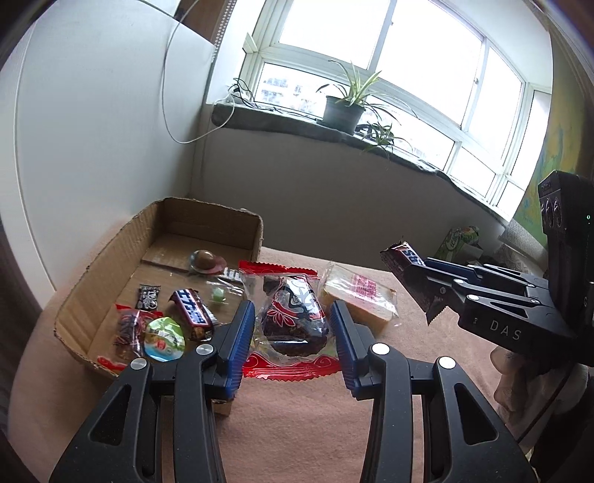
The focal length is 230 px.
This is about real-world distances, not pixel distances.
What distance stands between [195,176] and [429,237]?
1.01 meters

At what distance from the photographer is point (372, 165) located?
72.2cm

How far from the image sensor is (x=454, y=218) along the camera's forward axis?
85.3 centimetres

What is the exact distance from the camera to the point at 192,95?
49.0 centimetres

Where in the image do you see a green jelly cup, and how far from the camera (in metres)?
(165, 338), 0.174 metres

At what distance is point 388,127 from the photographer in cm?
59.3

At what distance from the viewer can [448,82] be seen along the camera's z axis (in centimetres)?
109.0

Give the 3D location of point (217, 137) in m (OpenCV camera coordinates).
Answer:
(-0.243, -0.355, 0.651)

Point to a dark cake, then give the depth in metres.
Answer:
(293, 316), 0.110 metres

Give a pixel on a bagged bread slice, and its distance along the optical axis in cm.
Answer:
[356,294], 27.9 cm

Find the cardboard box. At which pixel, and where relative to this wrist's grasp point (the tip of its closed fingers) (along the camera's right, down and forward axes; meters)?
(219, 227), offset (-0.111, -0.065, 0.205)

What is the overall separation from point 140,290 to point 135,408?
22.6 centimetres

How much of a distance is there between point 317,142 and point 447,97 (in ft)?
4.79

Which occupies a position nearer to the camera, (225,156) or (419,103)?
(225,156)

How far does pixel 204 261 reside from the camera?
284mm

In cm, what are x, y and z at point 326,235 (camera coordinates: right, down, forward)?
(13.1, -4.5, 87.1)

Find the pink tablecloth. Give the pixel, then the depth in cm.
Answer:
[304,427], 16.3 cm

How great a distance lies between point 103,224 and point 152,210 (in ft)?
0.40

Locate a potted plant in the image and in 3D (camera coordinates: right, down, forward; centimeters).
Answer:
[343, 108], at (17.4, -47.2, 66.1)

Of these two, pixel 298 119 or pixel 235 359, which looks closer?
pixel 235 359

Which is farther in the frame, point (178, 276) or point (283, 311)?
point (178, 276)

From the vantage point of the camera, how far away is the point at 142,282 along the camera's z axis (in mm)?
240

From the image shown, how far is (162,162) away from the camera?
0.47 meters
